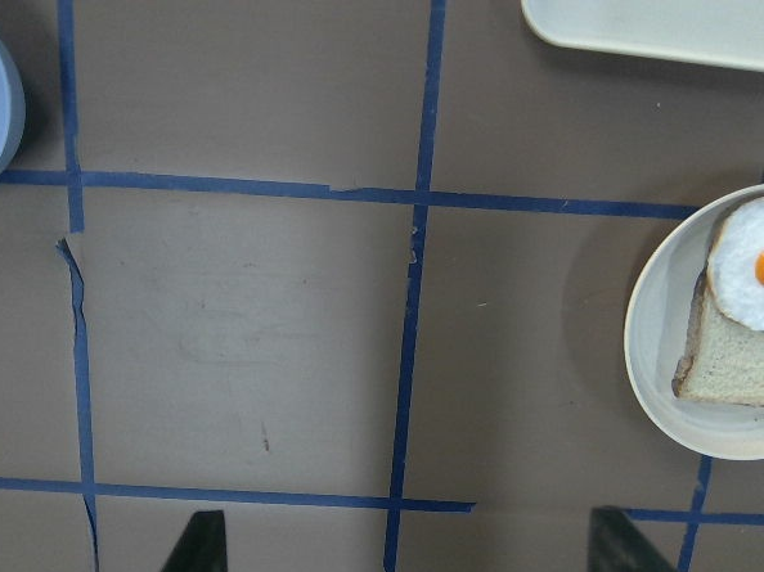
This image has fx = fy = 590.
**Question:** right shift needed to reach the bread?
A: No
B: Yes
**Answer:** B

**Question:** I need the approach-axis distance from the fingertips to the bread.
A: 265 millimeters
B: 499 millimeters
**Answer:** A

